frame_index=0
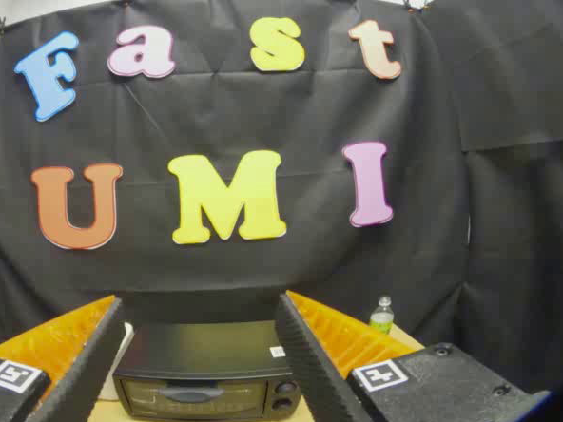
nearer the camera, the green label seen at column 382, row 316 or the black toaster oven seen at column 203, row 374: black toaster oven
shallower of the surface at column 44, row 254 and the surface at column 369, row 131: surface at column 44, row 254
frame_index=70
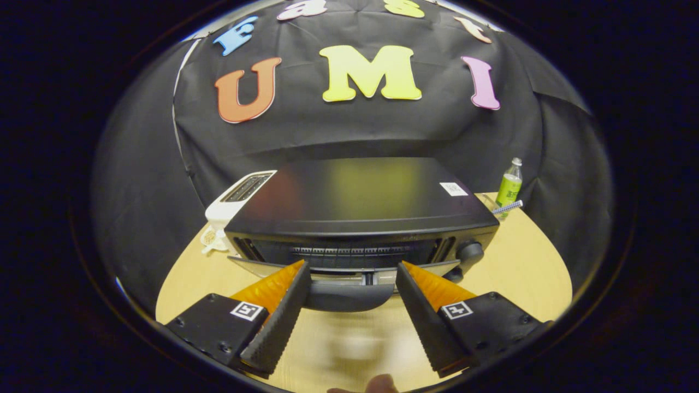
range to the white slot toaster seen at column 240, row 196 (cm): 30
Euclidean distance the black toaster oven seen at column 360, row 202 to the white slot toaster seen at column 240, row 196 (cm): 25
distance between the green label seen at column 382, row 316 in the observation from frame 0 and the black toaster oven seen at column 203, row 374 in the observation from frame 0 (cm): 45
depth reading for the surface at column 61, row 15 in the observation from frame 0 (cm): 79
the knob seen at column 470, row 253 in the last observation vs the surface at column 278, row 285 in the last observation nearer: surface at column 278, row 285 in the last observation
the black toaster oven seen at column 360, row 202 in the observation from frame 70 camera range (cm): 20
